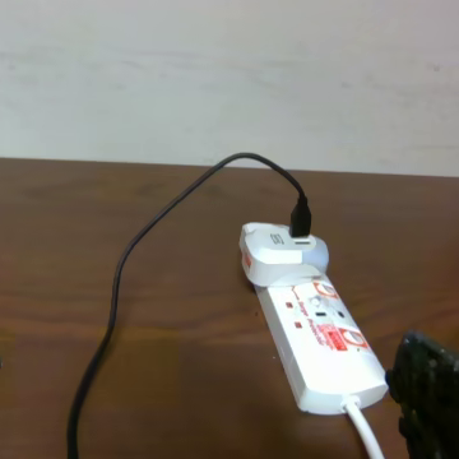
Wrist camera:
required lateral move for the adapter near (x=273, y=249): right
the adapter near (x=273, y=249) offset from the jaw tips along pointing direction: 238 mm
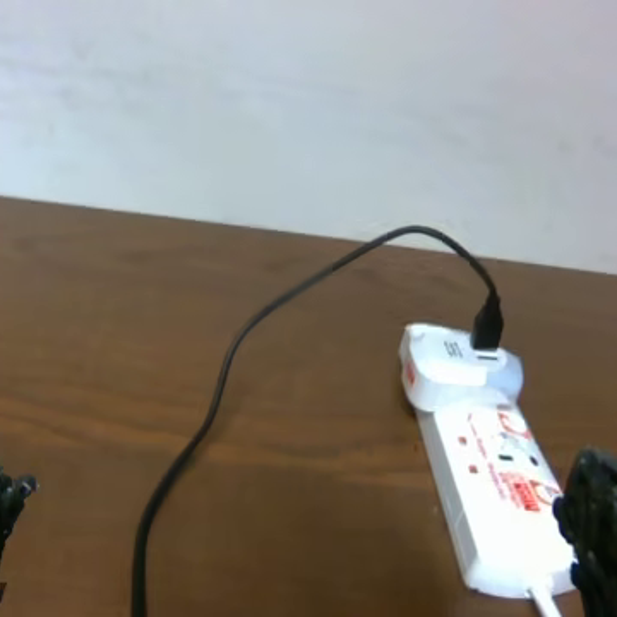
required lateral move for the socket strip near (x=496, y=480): right
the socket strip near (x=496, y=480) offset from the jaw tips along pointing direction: 167 mm
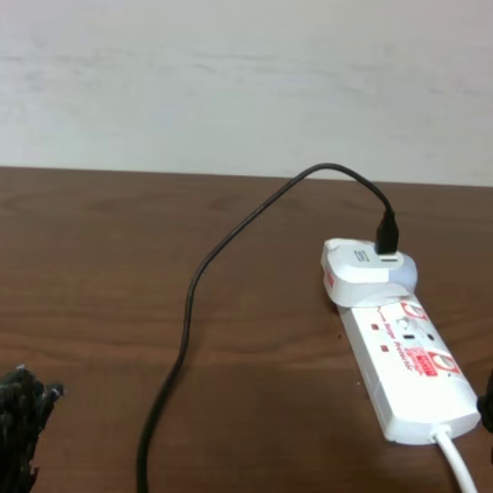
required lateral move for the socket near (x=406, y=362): right
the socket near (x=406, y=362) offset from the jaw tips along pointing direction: 173 mm
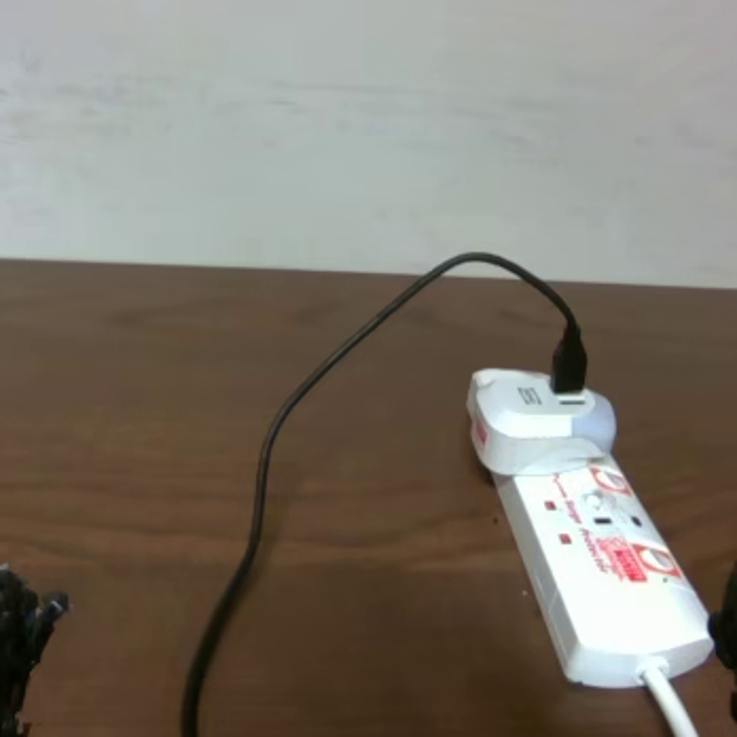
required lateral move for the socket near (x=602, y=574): right
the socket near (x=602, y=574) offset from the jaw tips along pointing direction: 165 mm
